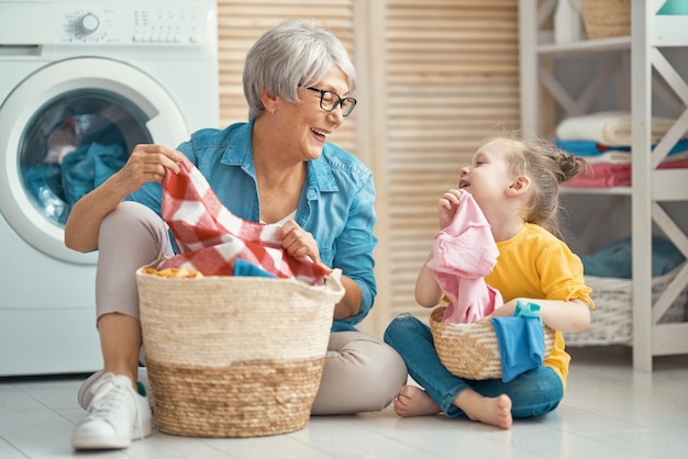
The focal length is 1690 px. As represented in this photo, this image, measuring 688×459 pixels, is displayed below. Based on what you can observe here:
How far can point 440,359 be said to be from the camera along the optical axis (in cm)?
321

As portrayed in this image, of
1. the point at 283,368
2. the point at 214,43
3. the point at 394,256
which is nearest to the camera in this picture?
the point at 283,368

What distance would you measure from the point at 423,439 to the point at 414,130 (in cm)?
219

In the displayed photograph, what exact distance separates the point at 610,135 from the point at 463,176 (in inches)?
38.9

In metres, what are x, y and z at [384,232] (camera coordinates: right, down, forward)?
(0.12, 0.01, 5.00)

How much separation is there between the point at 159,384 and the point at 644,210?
63.3 inches

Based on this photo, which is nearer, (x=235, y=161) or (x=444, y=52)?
(x=235, y=161)

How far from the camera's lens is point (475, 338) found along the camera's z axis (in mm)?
3037

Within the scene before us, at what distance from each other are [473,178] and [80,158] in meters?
1.15

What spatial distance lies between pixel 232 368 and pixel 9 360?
1.37 meters

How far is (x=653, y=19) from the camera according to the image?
4043 millimetres

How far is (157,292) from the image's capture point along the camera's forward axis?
110 inches

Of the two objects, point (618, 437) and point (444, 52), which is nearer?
point (618, 437)

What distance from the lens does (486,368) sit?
3.06 metres

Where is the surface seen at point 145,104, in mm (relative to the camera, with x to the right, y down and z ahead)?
(-475, -299, 4052)

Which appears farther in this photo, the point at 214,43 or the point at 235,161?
the point at 214,43

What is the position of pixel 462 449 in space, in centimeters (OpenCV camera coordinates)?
(20, 36, 280)

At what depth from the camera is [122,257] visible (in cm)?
303

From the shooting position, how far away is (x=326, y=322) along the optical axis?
294 centimetres

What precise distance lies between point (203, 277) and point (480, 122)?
7.97 feet

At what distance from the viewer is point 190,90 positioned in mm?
4112

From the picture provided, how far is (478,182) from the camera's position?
3.33 metres

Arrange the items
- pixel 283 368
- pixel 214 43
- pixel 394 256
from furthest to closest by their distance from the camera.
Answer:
pixel 394 256, pixel 214 43, pixel 283 368
